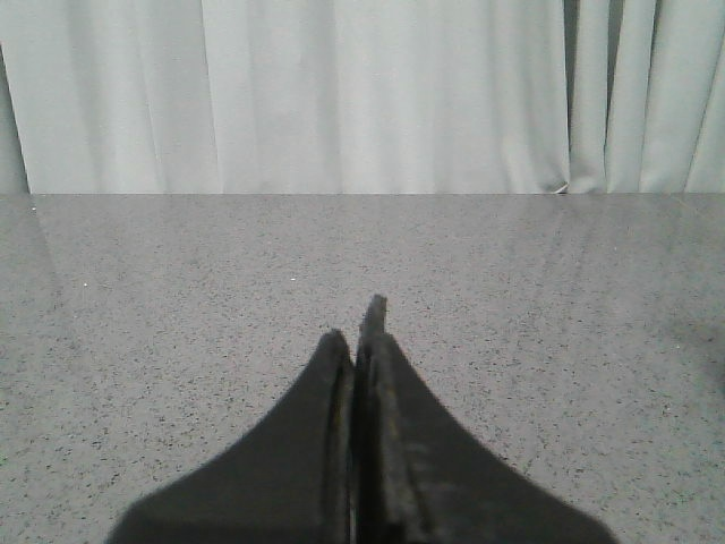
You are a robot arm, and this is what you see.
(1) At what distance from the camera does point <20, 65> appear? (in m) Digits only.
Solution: 0.780
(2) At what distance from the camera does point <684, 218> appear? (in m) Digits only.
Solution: 0.755
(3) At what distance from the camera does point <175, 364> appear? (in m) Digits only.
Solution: 0.466
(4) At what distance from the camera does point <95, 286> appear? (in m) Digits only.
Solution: 0.590
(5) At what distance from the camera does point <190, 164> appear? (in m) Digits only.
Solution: 0.836
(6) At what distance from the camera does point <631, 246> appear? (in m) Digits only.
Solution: 0.674
